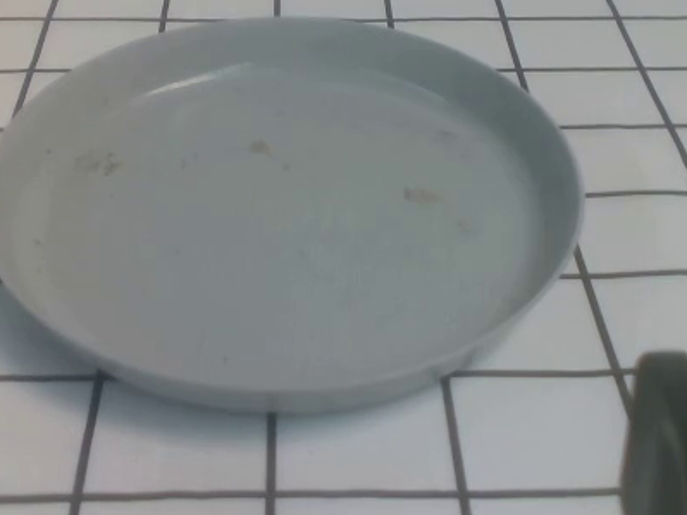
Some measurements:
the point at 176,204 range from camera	0.36 metres.
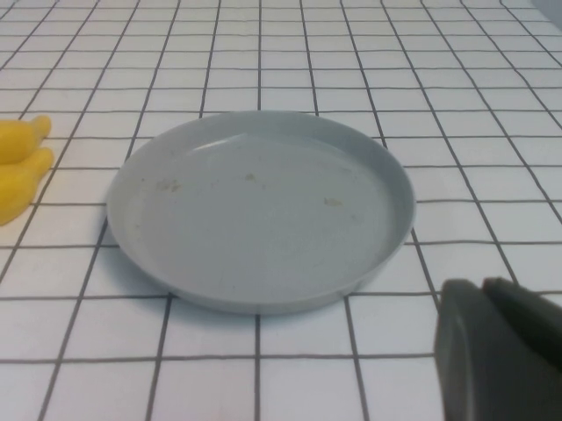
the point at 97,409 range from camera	0.25 metres.
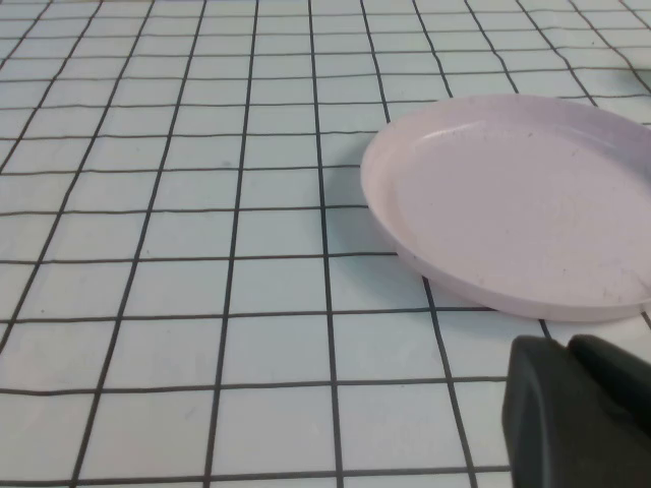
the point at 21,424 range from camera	0.25 metres.
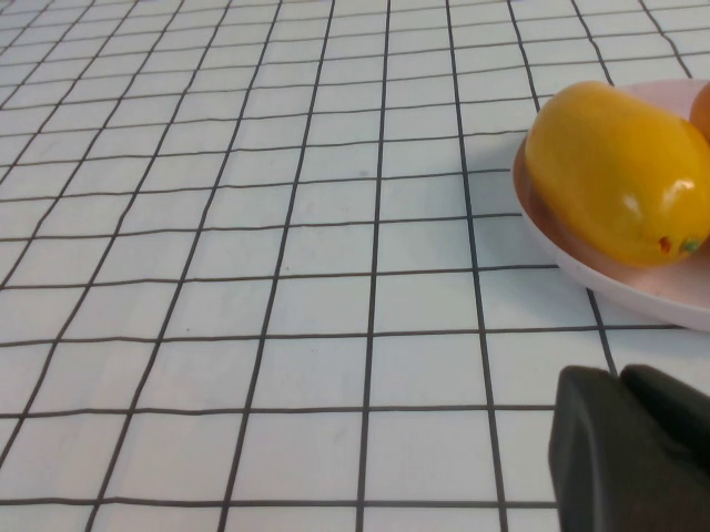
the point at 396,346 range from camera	0.29 metres.
